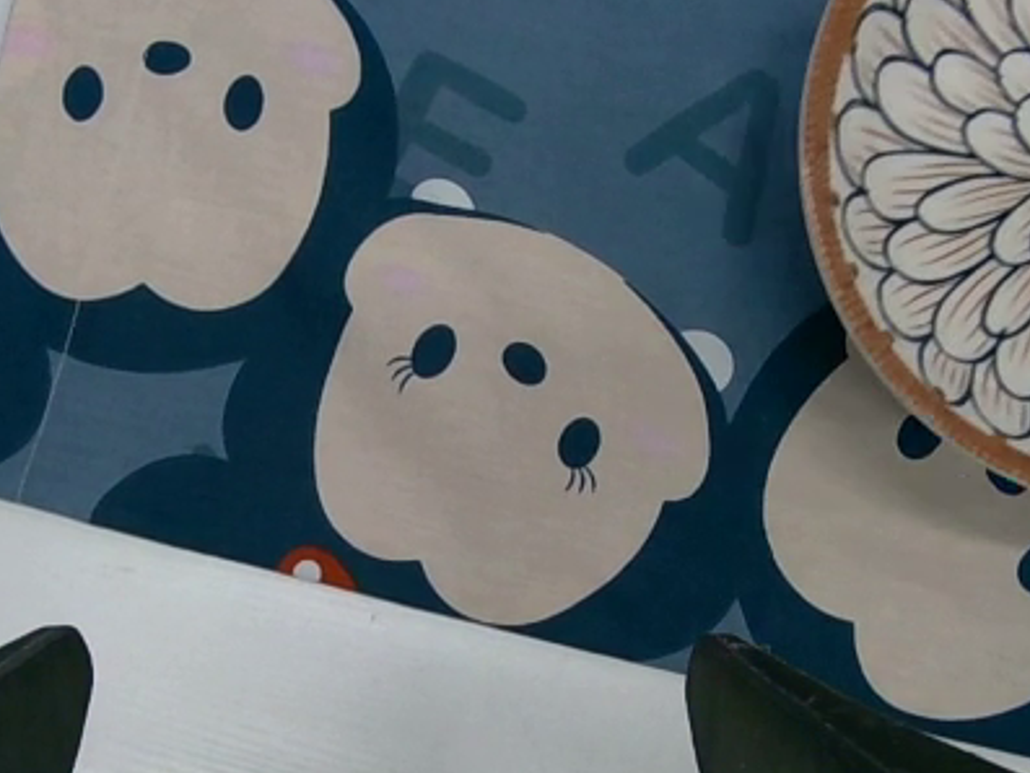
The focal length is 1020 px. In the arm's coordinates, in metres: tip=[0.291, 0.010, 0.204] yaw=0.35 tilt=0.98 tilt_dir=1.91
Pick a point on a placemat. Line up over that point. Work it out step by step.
Placemat: at (380, 271)
Where the gripper would land: (400, 641)
Gap right in the picture: about -0.007 m
Gap up in the picture: about 0.124 m
Picture right, in the arm's axes = (cos(yaw), sin(yaw)) = (cos(0.35), sin(0.35)) = (0.939, 0.343)
Picture up, in the arm's axes = (-sin(yaw), cos(yaw)) = (-0.343, 0.939)
Move = gap right * picture right + gap up * picture up = -0.007 * (0.939, 0.343) + 0.124 * (-0.343, 0.939) = (-0.049, 0.114) m
Goal = tip + move = (0.291, 0.010) + (-0.049, 0.114) = (0.242, 0.124) m
Distance to move = sqrt((-0.049)^2 + 0.114^2) = 0.124 m
Lined up before moving (within 0.02 m)? 0.124 >= 0.02, so no
